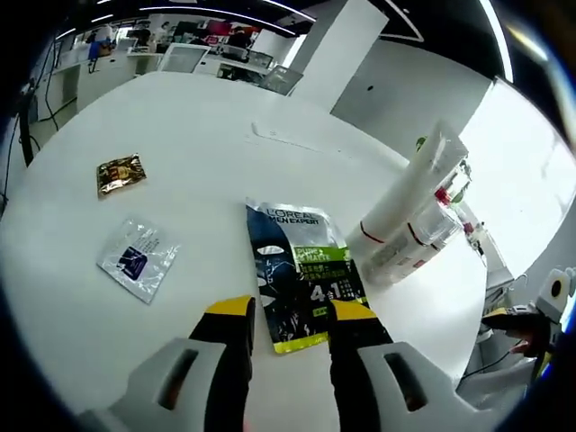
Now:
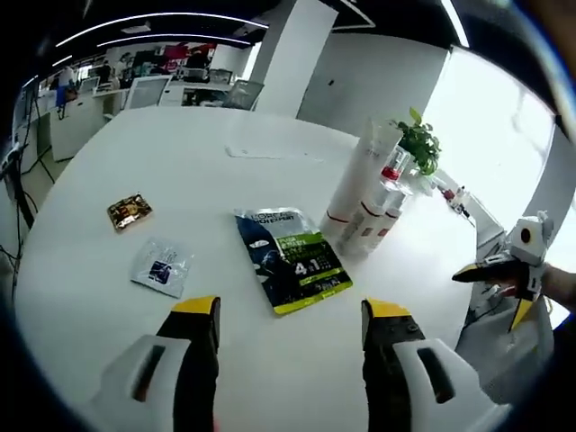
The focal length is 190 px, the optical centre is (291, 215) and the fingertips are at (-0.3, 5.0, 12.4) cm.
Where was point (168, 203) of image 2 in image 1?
[167, 174]
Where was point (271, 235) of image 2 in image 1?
[288, 240]
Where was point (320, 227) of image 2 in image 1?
[348, 240]
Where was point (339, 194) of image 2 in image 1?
[384, 208]
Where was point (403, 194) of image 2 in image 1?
[454, 225]
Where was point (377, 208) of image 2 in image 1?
[426, 235]
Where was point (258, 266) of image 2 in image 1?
[263, 282]
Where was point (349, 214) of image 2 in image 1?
[389, 234]
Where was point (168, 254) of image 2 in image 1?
[148, 240]
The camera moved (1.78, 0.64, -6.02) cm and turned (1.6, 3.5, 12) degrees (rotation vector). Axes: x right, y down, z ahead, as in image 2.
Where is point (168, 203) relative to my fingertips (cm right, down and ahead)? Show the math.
In image 1: (167, 174)
Lens distortion: noticeable, but triangulation still works here
Corrected for the turn = (167, 174) rotated by (-1.6, -3.5, -12) degrees = (145, 207)
Disparity in x = 145 − 168 = -23 px
Pixels from centre = 145 − 291 = -146 px
Depth = (focal length × move right − pixels from centre × move ahead) / disparity = (190 × 1.78 − (-146) × (-6.02)) / (-23) = (338.2 − 878.92) / (-23) = -540.72 / (-23) = 23.5 cm
Right of the camera ≈ -17.9 cm
Down from the camera ≈ -1.7 cm
Offset = (right, down, depth) − fingertips = (-17.9, -1.7, 23.5) − (-0.3, 5.0, 12.4) = (-17.6, -6.7, 11.1) cm
Would the fingertips close on that exact spot? no
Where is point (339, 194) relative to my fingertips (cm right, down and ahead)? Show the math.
In image 1: (384, 208)
Lens distortion: too large to triangulate
Depth by eye ≈ 25.7 cm
Right of the camera = (x − centre x) × depth / focal length = (339 − 291) × 25.7 / 190 = 6.5 cm
Down from the camera = (y − centre y) × depth / focal length = (194 − 215) × 25.7 / 190 = -2.8 cm
Offset = (right, down, depth) − fingertips = (6.5, -2.8, 25.7) − (-0.3, 5.0, 12.4) = (6.8, -7.8, 13.3) cm
Would the fingertips close on that exact spot? no
